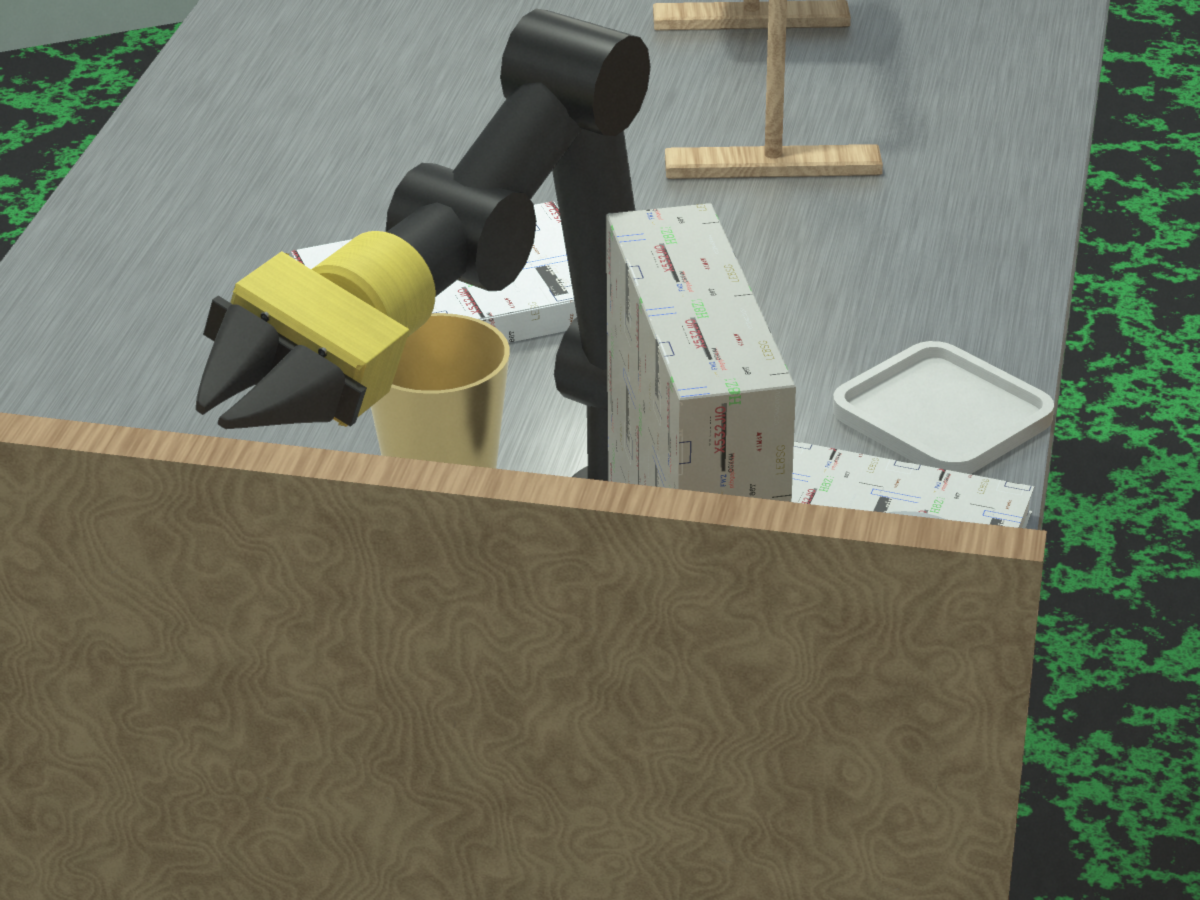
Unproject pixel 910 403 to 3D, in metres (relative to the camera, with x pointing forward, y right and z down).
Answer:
(1.775, 0.201, -0.030)

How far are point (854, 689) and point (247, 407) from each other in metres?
0.348

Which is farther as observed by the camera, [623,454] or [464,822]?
[623,454]

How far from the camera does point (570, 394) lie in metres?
1.596

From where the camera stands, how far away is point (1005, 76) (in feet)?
7.098

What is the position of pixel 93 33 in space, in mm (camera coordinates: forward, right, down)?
(4123, -762, -626)

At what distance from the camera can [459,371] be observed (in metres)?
1.685

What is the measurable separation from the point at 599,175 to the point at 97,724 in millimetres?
449

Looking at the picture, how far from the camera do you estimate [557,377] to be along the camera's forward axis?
5.222 feet

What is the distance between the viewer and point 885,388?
5.873 feet

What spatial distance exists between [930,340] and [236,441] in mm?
829

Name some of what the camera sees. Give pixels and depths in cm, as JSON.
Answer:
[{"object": "tray", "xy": [943, 407], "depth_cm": 177.1}]

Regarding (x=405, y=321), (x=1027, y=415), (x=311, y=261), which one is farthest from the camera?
(x=311, y=261)

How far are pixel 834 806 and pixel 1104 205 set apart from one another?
8.728 feet

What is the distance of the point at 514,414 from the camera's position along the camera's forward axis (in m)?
1.774

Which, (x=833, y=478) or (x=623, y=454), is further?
(x=833, y=478)

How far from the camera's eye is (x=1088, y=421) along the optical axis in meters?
3.250

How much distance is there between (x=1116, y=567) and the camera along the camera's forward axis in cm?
301.3
